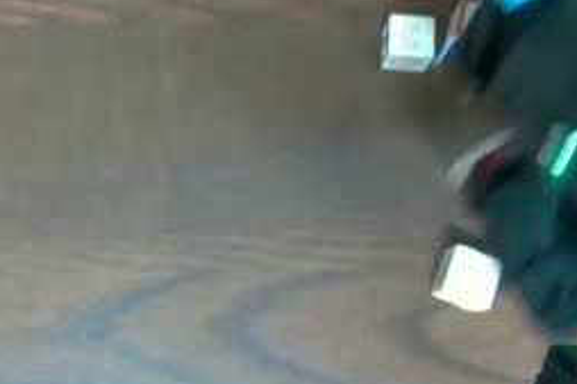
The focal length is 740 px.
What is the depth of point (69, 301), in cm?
48.3
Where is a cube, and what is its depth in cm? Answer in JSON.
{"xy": [407, 39], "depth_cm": 49.4}
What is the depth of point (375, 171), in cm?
49.9
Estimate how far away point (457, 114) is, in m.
0.51
